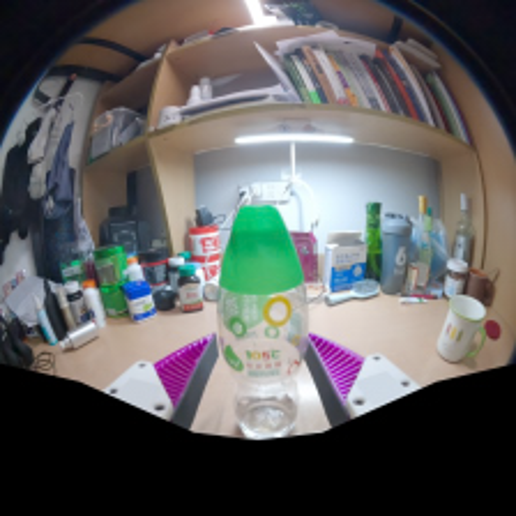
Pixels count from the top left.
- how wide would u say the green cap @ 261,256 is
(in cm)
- 3.9 cm
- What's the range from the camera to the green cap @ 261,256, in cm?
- 10.9 cm
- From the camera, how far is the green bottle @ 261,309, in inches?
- 4.2 in
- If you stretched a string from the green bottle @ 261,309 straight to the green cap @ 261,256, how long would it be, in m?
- 0.029 m
